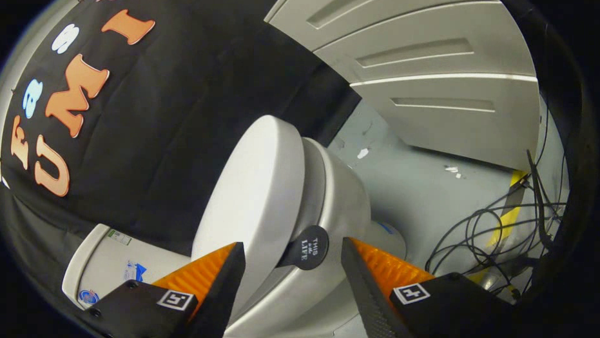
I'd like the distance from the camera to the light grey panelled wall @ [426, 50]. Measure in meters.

0.191 meters

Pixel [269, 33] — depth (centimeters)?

79.3 centimeters

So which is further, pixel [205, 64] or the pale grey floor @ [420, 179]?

pixel [205, 64]

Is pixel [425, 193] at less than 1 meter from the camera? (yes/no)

yes

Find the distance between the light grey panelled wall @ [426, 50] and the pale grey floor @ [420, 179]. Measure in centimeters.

44.4 centimeters

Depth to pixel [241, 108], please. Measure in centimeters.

87.6 centimeters

